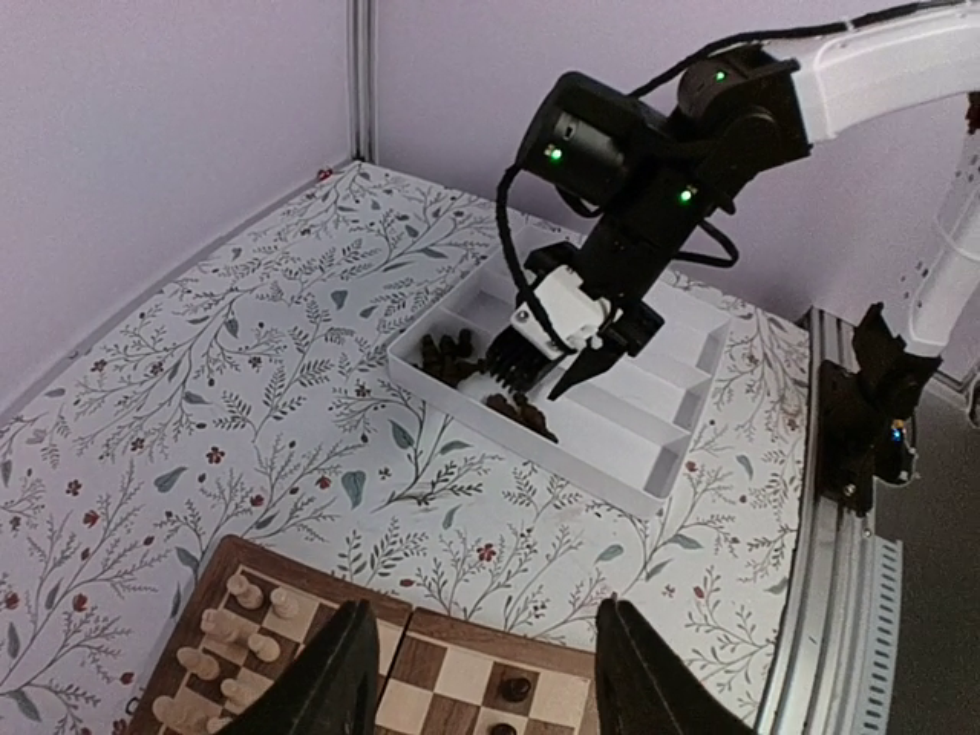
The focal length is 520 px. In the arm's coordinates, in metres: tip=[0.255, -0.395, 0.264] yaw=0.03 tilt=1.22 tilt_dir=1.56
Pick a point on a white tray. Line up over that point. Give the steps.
White tray: pixel (623, 424)
Going straight down, the gripper lands at: (443, 718)
Error right in the picture ~ 0.148 m
Error up in the picture ~ 0.245 m
Picture right, in the arm's axes = (cos(yaw), sin(yaw)) = (cos(0.03), sin(0.03)) = (1.000, 0.030)
Picture up, in the arm's axes = (-sin(yaw), cos(yaw)) = (-0.030, 1.000)
Move = error right * picture right + error up * picture up = 0.148 * (1.000, 0.030) + 0.245 * (-0.030, 1.000) = (0.141, 0.249) m
Target = tip + move = (0.255, -0.395) + (0.141, 0.249) = (0.396, -0.146) m
Length of the move = sqrt(0.141**2 + 0.249**2) = 0.286 m
Already lined up (within 0.02 m)? 0.286 >= 0.02, so no
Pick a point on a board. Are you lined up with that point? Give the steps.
Board: pixel (322, 593)
Going straight down, the gripper lands at: (443, 718)
Error right in the picture ~ -0.082 m
Error up in the picture ~ 0.076 m
Picture right, in the arm's axes = (cos(yaw), sin(yaw)) = (cos(0.03), sin(0.03)) = (1.000, 0.030)
Picture up, in the arm's axes = (-sin(yaw), cos(yaw)) = (-0.030, 1.000)
Move = error right * picture right + error up * picture up = -0.082 * (1.000, 0.030) + 0.076 * (-0.030, 1.000) = (-0.084, 0.074) m
Target = tip + move = (0.255, -0.395) + (-0.084, 0.074) = (0.171, -0.321) m
Length of the move = sqrt((-0.084)**2 + 0.074**2) = 0.112 m
Lined up (within 0.02 m)? 0.112 >= 0.02, so no
